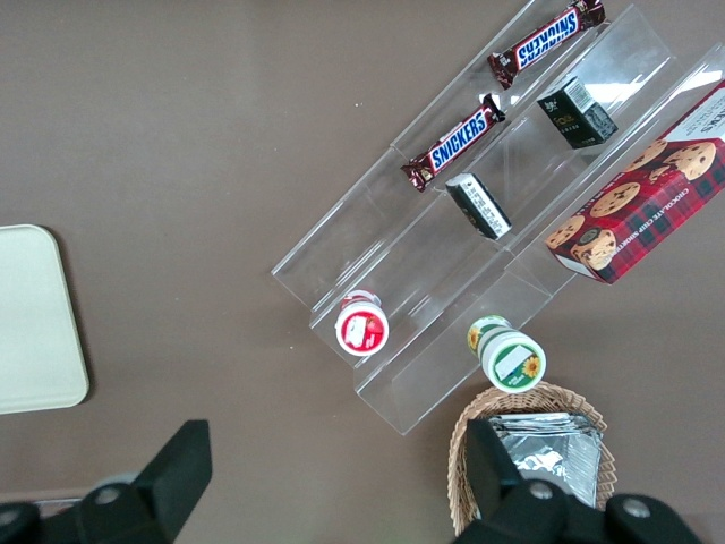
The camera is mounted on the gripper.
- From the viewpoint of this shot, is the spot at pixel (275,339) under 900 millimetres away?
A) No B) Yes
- B)
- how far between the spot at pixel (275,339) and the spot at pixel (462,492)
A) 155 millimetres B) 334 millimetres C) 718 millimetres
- B)
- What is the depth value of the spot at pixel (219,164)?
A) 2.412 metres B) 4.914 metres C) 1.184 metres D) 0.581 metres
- D)
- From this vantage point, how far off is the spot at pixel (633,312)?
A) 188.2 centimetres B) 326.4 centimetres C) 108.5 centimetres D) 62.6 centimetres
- D)
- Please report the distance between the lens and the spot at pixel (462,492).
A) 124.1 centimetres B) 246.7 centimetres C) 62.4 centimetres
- C)
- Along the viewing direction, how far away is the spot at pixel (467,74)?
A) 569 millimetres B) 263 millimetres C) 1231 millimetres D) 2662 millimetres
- A)
